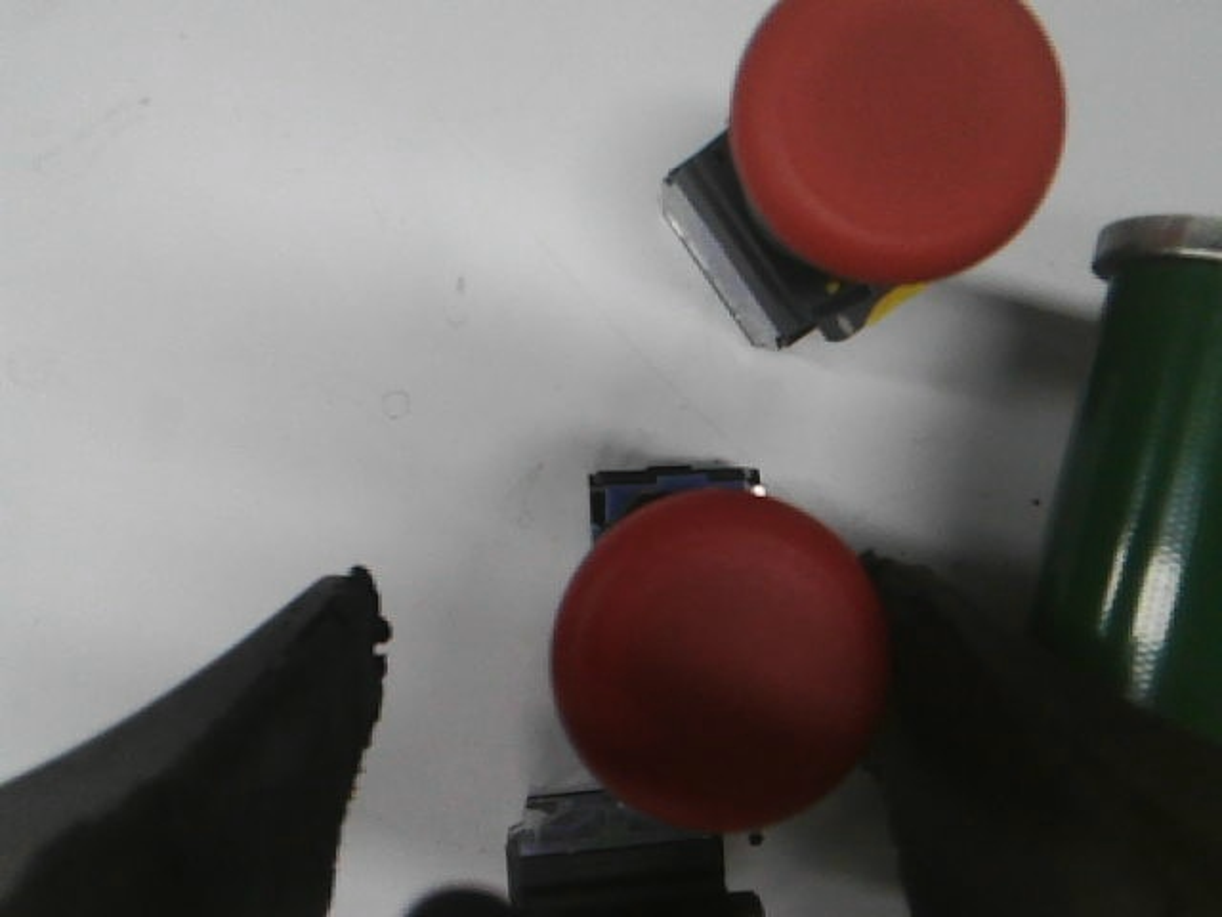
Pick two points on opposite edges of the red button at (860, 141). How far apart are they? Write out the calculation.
True size ≈ 3.8 cm
Edge pixels: (732, 141), (1062, 141)
Size in the image = 1062 - 732 = 330 px
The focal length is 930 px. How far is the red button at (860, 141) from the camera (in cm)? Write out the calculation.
Depth = focal length × true size / size in the image = 930 × 3.8 / 330 = 10.7 cm
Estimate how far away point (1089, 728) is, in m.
0.079
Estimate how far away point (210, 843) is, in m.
0.077
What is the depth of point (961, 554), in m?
0.181
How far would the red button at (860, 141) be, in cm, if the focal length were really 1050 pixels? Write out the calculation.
Depth = focal length × true size / size in the image = 1050 × 3.8 / 330 = 12.1 cm
